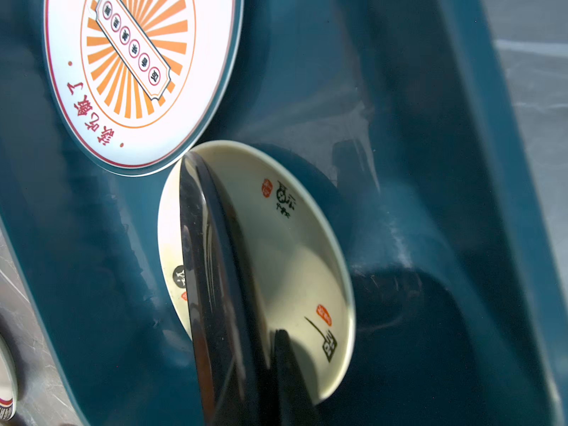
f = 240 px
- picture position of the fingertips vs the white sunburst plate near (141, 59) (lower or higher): Lower.
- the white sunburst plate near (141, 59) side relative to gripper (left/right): Left.
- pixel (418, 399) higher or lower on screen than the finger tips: Lower.
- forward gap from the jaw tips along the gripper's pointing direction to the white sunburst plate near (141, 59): 11.9cm.
